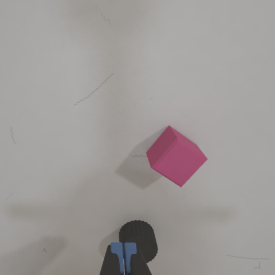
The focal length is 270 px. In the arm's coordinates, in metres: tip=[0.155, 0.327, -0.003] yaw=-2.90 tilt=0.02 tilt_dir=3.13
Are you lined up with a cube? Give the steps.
Cube: pixel (175, 156)
Going straight down, the gripper lands at: (118, 199)
Gap right in the picture ≈ 0.027 m
Gap up in the picture ≈ 0.042 m
Picture right, in the arm's axes = (cos(yaw), sin(yaw)) = (cos(-2.90), sin(-2.90)) = (-0.971, -0.239)
Picture up, in the arm's axes = (-sin(yaw), cos(yaw)) = (0.239, -0.971)
Move = gap right * picture right + gap up * picture up = 0.027 * (-0.971, -0.239) + 0.042 * (0.239, -0.971) = (-0.016, -0.047) m
New position = tip + move = (0.155, 0.327) + (-0.016, -0.047) = (0.139, 0.280) m
Length of the move = sqrt((-0.016)^2 + (-0.047)^2) = 0.050 m
Lined up (within 0.02 m)? 0.050 >= 0.02, so no
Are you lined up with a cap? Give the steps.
Cap: pixel (140, 237)
Going straight down, the gripper lands at: (118, 199)
Gap right in the picture ≈ 0.013 m
Gap up in the picture ≈ -0.017 m
Picture right, in the arm's axes = (cos(yaw), sin(yaw)) = (cos(-2.90), sin(-2.90)) = (-0.971, -0.239)
Picture up, in the arm's axes = (-sin(yaw), cos(yaw)) = (0.239, -0.971)
Move = gap right * picture right + gap up * picture up = 0.013 * (-0.971, -0.239) + (-0.017) * (0.239, -0.971) = (-0.017, 0.013) m
New position = tip + move = (0.155, 0.327) + (-0.017, 0.013) = (0.138, 0.340) m
Length of the move = sqrt((-0.017)^2 + 0.013^2) = 0.021 m
Lined up (within 0.02 m)? 0.021 >= 0.02, so no
